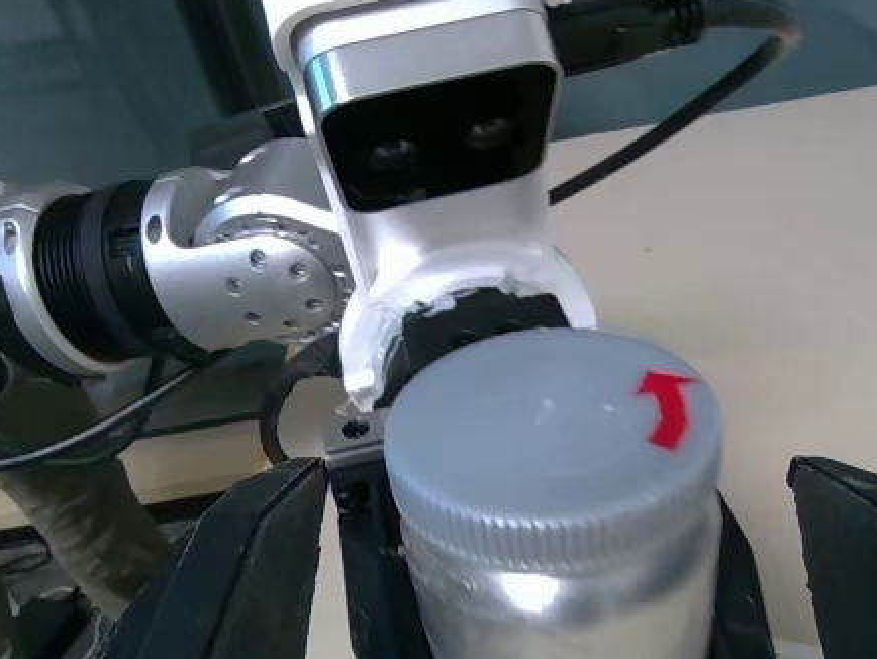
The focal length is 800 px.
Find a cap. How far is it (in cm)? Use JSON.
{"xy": [550, 449], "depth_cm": 11.2}
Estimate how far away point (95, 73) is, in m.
1.15
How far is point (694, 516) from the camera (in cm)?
11.0
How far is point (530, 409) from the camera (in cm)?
11.9
